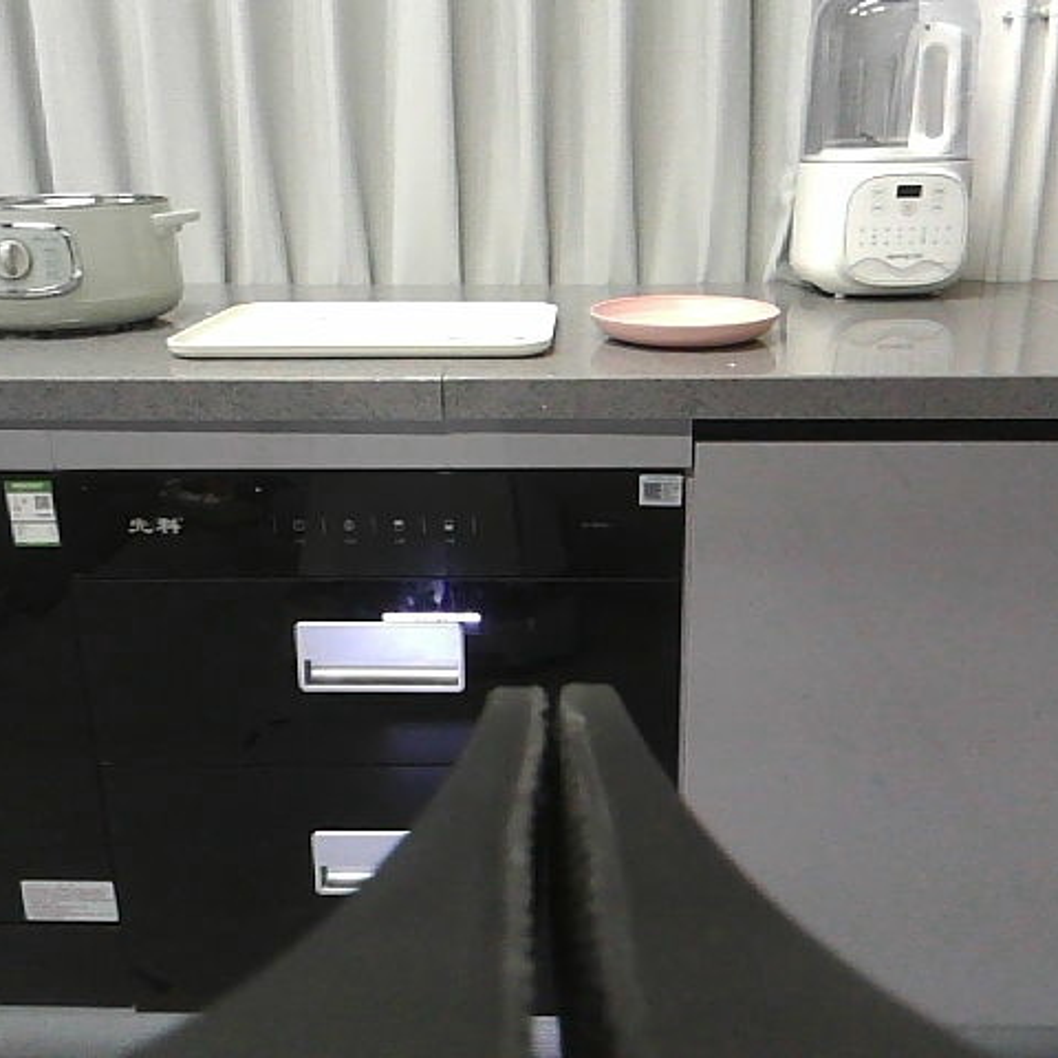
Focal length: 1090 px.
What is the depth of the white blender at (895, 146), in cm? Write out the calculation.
Physical span: about 21.2 cm
Edges: (804, 142), (965, 150)
Span in the image = sqrt((965 - 804)^2 + (150 - 142)^2) = 161 px
Distance = focal length * physical span / span in the image = 1090 * 21.2 / 161 = 143.5 cm
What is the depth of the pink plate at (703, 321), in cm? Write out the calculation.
Physical span: about 17.1 cm
Edges: (598, 321), (772, 321)
Span in the image = 772 - 598 = 174 px
Distance = focal length * physical span / span in the image = 1090 * 17.1 / 174 = 107.1 cm
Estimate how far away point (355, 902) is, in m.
0.075
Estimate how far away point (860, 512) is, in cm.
100.6
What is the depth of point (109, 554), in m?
1.050
